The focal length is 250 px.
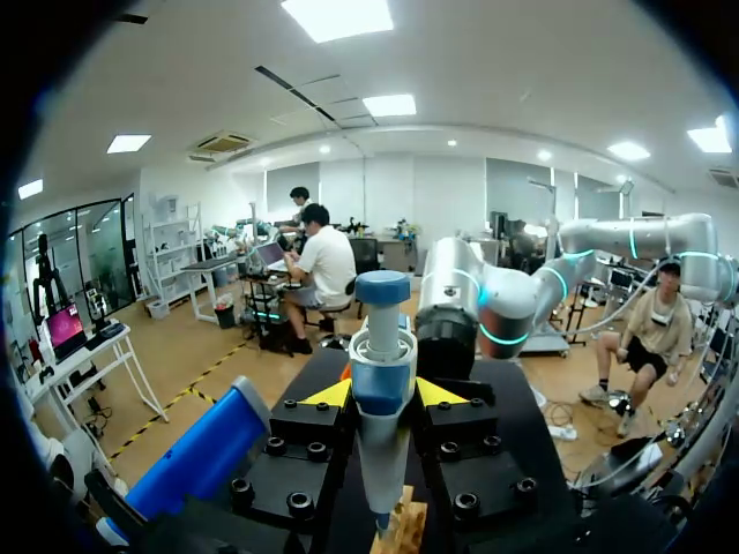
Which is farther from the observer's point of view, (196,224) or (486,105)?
(196,224)

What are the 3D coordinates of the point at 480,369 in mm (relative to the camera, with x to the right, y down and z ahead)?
(310, 253, 687)

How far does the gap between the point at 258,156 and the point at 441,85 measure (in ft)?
11.588

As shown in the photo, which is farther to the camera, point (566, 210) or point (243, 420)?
point (566, 210)

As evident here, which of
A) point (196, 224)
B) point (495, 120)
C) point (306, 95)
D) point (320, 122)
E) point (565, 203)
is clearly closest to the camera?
point (306, 95)

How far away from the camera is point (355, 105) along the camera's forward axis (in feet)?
7.908

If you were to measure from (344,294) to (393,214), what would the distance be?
352.3cm

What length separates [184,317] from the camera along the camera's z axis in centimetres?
272.7

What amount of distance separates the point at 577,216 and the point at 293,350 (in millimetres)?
6373

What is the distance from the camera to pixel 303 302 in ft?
6.735

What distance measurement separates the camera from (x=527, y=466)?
1.103 ft

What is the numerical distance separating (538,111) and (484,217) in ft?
9.738

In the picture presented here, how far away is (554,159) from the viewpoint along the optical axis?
3.449m

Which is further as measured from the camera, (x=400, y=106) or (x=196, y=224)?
(x=196, y=224)

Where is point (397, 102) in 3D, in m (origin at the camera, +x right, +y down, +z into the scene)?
(0.201, -2.195, 2.273)

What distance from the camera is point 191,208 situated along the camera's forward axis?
3.604 metres

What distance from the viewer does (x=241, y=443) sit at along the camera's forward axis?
21.2 centimetres

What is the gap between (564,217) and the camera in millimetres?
4422

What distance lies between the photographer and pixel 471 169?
454.4 centimetres

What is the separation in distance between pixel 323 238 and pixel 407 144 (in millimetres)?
3264

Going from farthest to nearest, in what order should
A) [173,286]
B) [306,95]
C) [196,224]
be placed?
[196,224] > [173,286] > [306,95]

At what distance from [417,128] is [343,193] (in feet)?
8.281

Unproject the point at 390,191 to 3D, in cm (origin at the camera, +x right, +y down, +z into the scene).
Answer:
(21.7, -208.1, 495.1)
